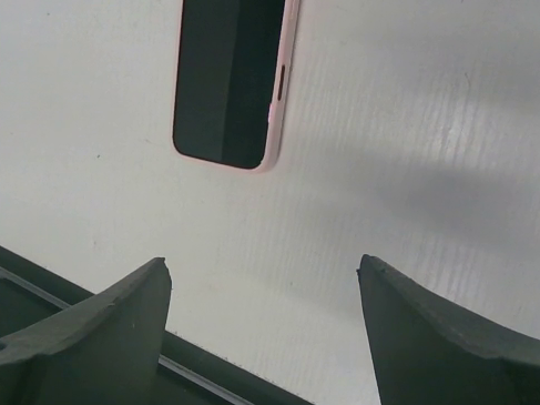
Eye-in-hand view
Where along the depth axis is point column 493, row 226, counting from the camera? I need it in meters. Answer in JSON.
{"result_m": 0.202}

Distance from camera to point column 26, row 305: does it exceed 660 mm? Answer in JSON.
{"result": false}

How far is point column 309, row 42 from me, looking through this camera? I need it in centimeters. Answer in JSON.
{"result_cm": 23.4}

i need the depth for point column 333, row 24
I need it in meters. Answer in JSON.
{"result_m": 0.227}

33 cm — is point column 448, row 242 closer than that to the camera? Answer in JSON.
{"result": true}

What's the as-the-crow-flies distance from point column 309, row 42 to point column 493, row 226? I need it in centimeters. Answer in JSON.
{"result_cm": 13.2}

